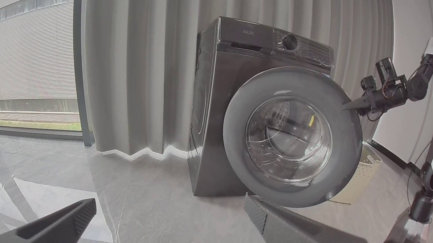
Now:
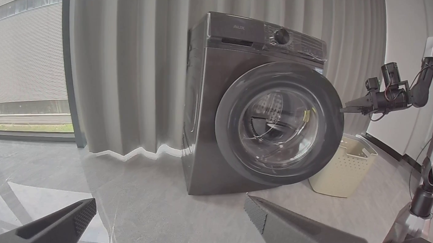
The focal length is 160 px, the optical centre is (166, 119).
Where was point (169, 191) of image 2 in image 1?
[174, 192]
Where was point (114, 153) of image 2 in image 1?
[121, 153]
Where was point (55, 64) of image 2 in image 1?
[64, 63]
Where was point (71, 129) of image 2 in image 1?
[78, 128]
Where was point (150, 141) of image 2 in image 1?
[157, 142]
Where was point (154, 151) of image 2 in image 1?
[161, 152]
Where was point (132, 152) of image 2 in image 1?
[139, 152]
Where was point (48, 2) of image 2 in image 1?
[57, 2]
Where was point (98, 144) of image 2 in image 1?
[106, 143]
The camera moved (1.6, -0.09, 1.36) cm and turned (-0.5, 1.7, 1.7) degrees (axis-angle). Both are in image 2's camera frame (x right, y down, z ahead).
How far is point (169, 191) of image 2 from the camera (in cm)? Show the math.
Same point in image 1: (174, 192)
Lens distortion: too large to triangulate
Depth by eye ≈ 82.8 cm
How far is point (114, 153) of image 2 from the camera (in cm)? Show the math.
Same point in image 1: (121, 153)
Lens distortion: small
Corrected for the turn = (121, 153) rotated by (0.5, -1.7, -1.7) degrees = (117, 153)
Parallax in x = 117 − 114 = 3 px, too small to triangulate
Depth by eye ≈ 111.6 cm
